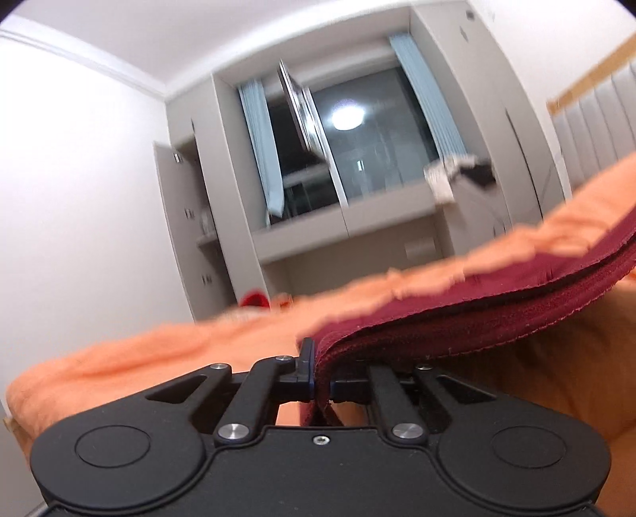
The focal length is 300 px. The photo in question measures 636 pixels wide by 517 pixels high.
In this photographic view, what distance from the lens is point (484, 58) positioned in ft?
5.363

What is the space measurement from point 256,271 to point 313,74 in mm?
2038

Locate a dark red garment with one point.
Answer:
(496, 302)

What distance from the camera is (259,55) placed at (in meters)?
2.110

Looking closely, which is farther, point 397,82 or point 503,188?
point 397,82

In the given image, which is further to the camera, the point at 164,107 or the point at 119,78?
the point at 164,107

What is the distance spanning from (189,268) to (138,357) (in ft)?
5.771

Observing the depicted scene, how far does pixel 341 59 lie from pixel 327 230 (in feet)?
6.147

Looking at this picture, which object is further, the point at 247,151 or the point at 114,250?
the point at 247,151

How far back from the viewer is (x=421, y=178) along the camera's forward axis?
2710mm

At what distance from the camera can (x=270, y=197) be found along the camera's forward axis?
8.021 ft

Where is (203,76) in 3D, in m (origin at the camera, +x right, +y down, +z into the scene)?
(-1.080, -1.793, 2.126)

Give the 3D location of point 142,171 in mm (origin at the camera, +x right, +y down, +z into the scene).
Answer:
(-1359, -766, 1870)

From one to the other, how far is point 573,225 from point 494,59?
207.2cm

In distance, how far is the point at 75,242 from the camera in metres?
1.246

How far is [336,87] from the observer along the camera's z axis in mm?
2689

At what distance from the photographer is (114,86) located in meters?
1.581

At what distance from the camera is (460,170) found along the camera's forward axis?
1822 mm
